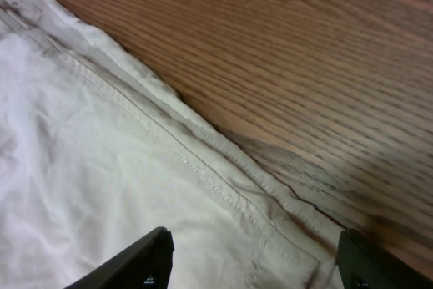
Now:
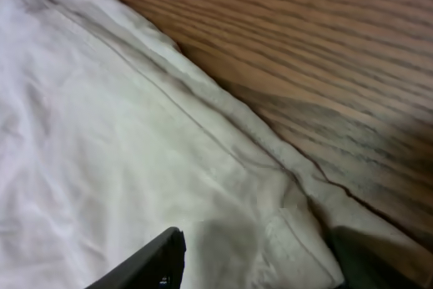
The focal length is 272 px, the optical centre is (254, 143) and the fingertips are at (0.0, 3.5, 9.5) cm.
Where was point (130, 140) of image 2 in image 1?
[131, 168]
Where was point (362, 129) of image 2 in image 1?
[315, 168]
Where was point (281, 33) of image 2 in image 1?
[258, 93]
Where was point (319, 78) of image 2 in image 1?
[285, 128]
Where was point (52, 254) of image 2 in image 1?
[42, 271]
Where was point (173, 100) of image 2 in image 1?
[179, 141]
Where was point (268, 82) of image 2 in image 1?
[248, 128]
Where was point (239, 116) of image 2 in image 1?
[231, 154]
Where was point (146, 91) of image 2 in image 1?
[153, 131]
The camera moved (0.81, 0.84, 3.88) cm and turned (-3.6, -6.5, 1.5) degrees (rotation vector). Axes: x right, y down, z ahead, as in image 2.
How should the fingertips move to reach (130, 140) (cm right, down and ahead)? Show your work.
Same point in image 1: (131, 168)
Lens distortion: small
Without the rotation = (131, 168) rotated by (3.6, 6.5, -1.5) degrees = (167, 153)
Shift in x = 167 − 130 = 37 px
Pixels from centre = 167 − 254 = -87 px
Depth = (focal length × move right − pixels from centre × move ahead) / shift = (272 × 0.81 − (-87) × 3.88) / 37 = (220.32 − (-337.56)) / 37 = 557.88 / 37 = 15.1 cm
Right of the camera = (x − centre x) × depth / focal length = (130 − 254) × 15.1 / 272 = -6.9 cm
Down from the camera = (y − centre y) × depth / focal length = (140 − 143) × 15.1 / 272 = -0.2 cm
From the fingertips = (right, down, depth) − fingertips = (-6.9, -0.2, 15.1) − (0.0, 3.5, 9.5) = (-6.9, -3.7, 5.6) cm
Between the fingers? no
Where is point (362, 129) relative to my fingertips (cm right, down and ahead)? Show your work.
Same point in image 1: (315, 168)
Lens distortion: small
Without the rotation = (315, 168) rotated by (3.6, 6.5, -1.5) degrees = (349, 149)
Shift in y = 149 − 129 = 20 px
Pixels from centre = 149 − 143 = 6 px
Depth = (focal length × move down − pixels from centre × move ahead) / shift = (272 × 0.84 − 6 × 3.88) / 20 = (228.48 − 23.28) / 20 = 205.2 / 20 = 10.3 cm
Right of the camera = (x − centre x) × depth / focal length = (362 − 254) × 10.3 / 272 = 4.1 cm
Down from the camera = (y − centre y) × depth / focal length = (129 − 143) × 10.3 / 272 = -0.5 cm
From the fingertips = (right, down, depth) − fingertips = (4.1, -0.5, 10.3) − (0.0, 3.5, 9.5) = (4.1, -4.0, 0.8) cm
Between the fingers? no
